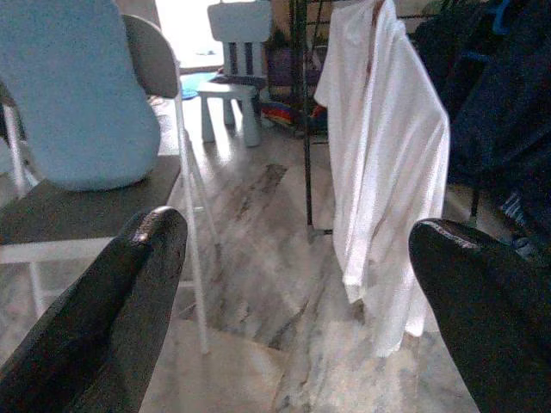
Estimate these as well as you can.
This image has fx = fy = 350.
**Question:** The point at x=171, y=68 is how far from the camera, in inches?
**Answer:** Around 32.8 in.

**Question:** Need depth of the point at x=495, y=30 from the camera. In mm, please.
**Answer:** That's 553 mm.

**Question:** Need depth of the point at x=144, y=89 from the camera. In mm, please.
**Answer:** I'd estimate 854 mm.

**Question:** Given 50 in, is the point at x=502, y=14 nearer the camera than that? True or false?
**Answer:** true

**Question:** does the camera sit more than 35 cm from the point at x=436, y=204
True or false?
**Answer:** true

